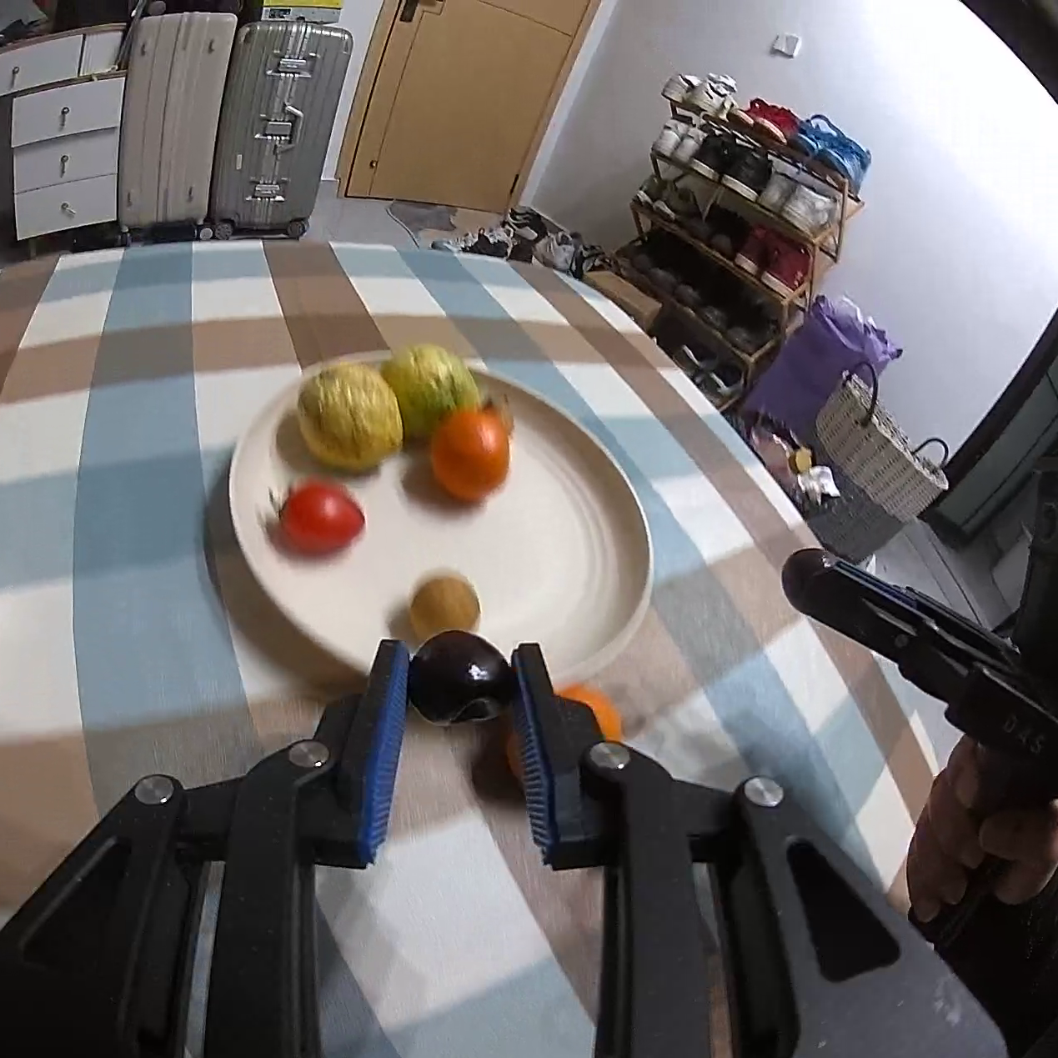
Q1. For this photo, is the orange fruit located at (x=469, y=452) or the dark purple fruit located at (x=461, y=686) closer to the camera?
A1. dark purple fruit

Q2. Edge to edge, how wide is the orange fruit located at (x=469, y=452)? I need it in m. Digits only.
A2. 0.042

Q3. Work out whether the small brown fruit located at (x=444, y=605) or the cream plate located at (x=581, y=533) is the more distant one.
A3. cream plate

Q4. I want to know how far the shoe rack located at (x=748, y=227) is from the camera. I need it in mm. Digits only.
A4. 1291

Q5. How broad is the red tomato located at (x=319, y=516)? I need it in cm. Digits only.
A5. 3.9

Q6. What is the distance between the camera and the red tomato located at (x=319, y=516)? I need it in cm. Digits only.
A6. 21.4

